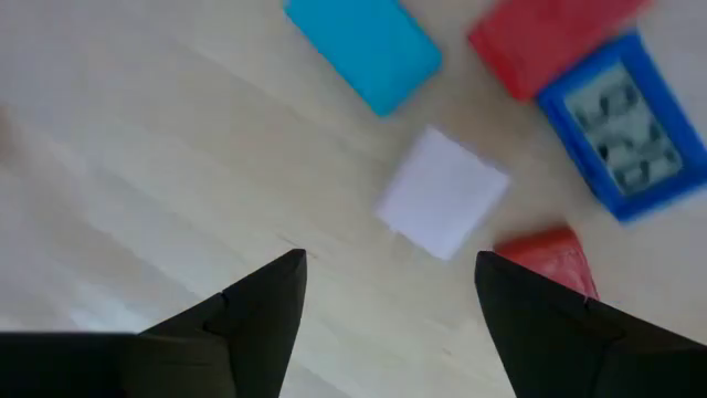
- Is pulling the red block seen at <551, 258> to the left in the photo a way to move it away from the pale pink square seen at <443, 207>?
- no
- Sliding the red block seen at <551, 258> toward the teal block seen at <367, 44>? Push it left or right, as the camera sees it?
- left
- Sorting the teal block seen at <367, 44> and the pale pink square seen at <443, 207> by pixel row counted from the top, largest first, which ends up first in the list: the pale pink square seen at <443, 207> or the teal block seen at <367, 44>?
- the pale pink square
